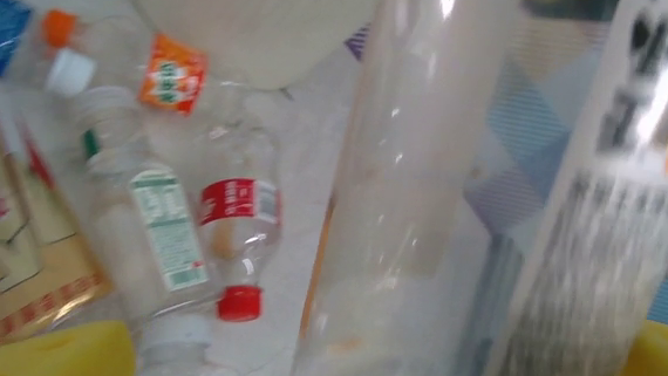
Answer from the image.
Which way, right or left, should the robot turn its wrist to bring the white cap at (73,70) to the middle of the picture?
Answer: Left.
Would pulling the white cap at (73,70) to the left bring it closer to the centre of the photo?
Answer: No.
